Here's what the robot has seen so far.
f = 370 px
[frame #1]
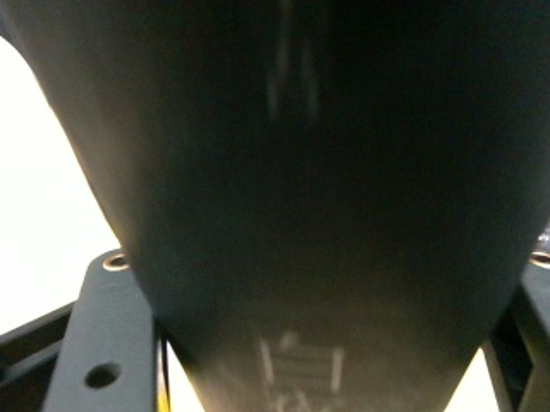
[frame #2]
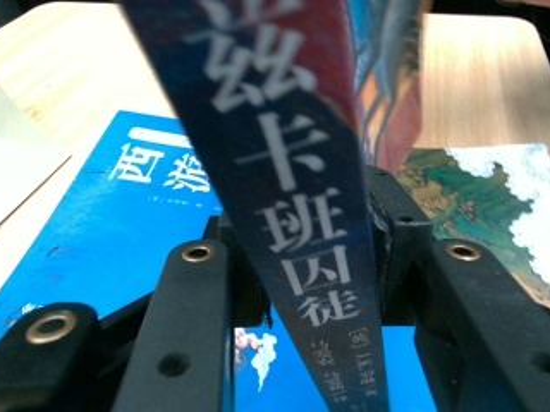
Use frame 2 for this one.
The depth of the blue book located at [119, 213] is 7.5 inches.
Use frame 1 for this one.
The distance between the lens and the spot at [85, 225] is 13.5 inches.
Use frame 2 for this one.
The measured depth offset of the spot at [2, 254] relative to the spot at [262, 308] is 5.4 inches.
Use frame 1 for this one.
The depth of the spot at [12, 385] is 2.5 inches.
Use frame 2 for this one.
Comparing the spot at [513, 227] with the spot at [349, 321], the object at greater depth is the spot at [513, 227].
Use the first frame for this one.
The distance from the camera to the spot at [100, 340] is 2.4 inches.
